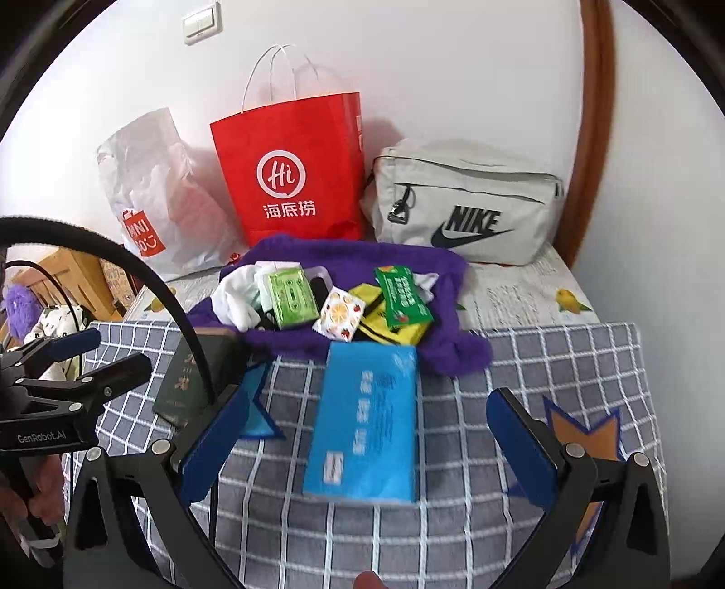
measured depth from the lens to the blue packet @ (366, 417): 22.5 cm
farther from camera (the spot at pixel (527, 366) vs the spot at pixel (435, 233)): the spot at pixel (435, 233)
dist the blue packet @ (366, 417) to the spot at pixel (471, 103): 56.4 cm
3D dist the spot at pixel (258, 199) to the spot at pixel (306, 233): 10.7 cm
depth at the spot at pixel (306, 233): 47.3 cm
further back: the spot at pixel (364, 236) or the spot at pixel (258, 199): the spot at pixel (364, 236)
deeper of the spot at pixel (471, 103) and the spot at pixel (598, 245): the spot at pixel (598, 245)
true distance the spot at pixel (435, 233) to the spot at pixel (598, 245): 43.4 cm
